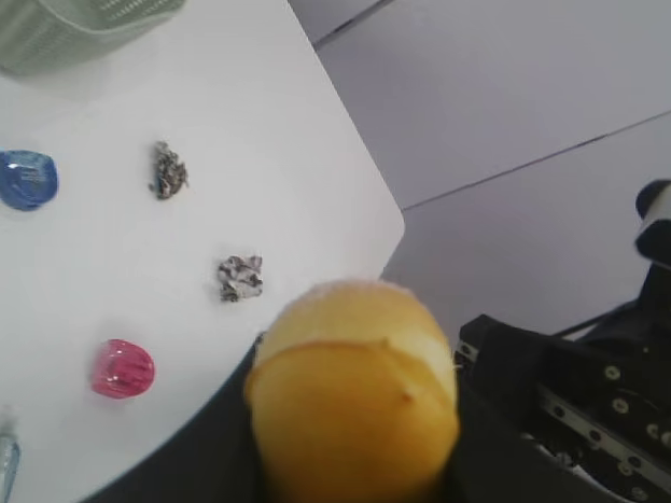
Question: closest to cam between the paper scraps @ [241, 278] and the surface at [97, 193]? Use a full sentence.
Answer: In the depth comparison of the paper scraps @ [241, 278] and the surface at [97, 193], the closer one is the surface at [97, 193].

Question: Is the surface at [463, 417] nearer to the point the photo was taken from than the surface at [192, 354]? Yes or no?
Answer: yes

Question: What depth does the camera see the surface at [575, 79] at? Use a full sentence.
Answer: The z-distance from the camera to the surface at [575, 79] is 86.0 cm.

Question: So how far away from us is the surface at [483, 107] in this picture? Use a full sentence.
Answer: From where the picture was taken, the surface at [483, 107] is about 93.9 cm away.

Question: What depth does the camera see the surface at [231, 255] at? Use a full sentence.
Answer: In camera coordinates, the surface at [231, 255] has a depth of 50.4 cm.

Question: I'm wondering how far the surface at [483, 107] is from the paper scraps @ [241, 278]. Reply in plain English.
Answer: Straight-line distance, the paper scraps @ [241, 278] to the surface at [483, 107]: 63.4 cm.

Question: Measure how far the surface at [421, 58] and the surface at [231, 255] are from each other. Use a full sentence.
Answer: The estimated distance from the surface at [231, 255] to the surface at [421, 58] is 60.4 cm.

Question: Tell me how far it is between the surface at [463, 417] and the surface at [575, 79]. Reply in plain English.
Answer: Straight-line distance, the surface at [463, 417] to the surface at [575, 79]: 91.1 cm.

